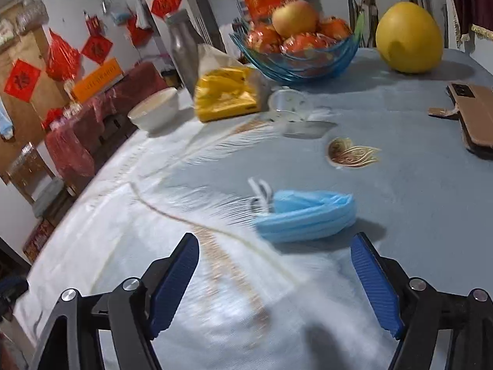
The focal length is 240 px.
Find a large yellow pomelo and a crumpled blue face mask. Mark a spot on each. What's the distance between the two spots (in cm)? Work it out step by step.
Large yellow pomelo: at (409, 37), depth ≈ 28.0 cm
Crumpled blue face mask: at (305, 216), depth ≈ 15.0 cm
Gap in the image plane ≈ 29.7 cm
Depth gap = 28.0 - 15.0 = 13.0 cm
Straight-line distance = √(gap in the image plane² + depth gap²) = √(29.7² + 13.0²) = 32.4 cm
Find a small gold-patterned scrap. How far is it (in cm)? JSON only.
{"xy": [350, 153], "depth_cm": 23.3}
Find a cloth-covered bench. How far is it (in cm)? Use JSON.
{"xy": [449, 219], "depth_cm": 14.5}
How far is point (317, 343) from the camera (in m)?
0.116
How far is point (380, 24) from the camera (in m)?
0.314
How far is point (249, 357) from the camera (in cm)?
11.8
